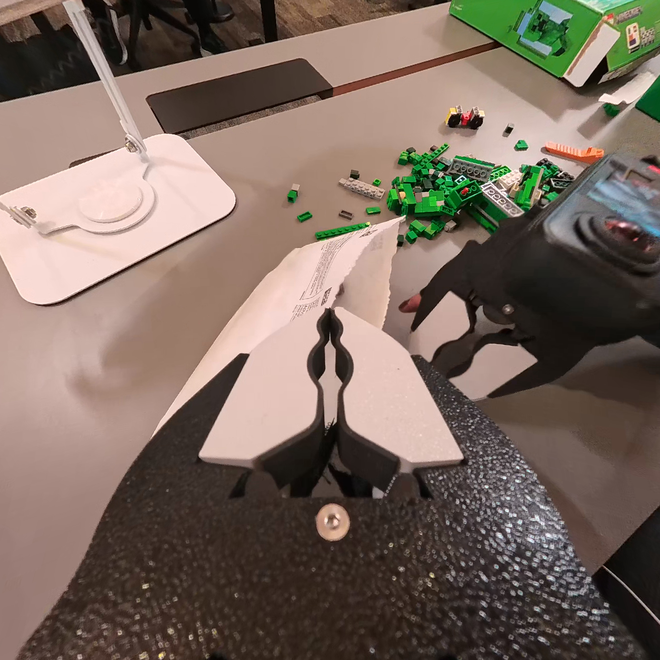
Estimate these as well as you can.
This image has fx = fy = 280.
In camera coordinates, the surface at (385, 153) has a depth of 14.5 in.
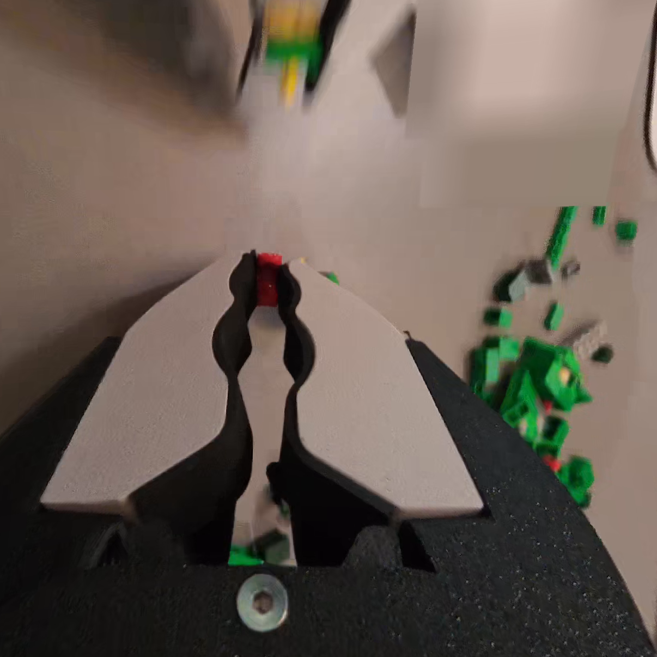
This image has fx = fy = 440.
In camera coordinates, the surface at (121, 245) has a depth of 5.0 in.
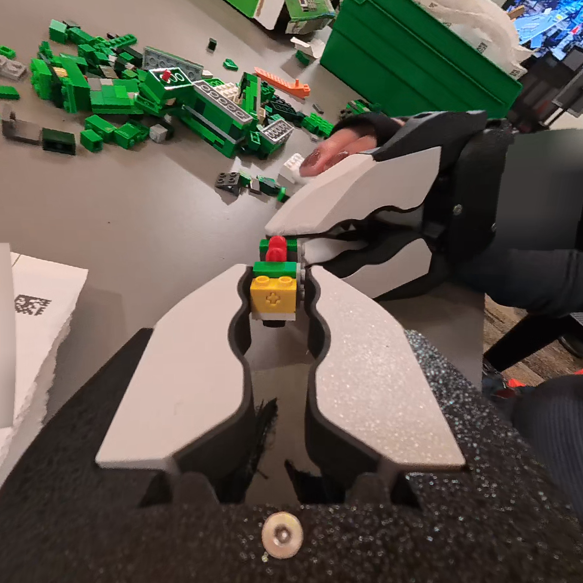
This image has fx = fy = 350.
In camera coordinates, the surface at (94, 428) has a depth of 2.6 in.
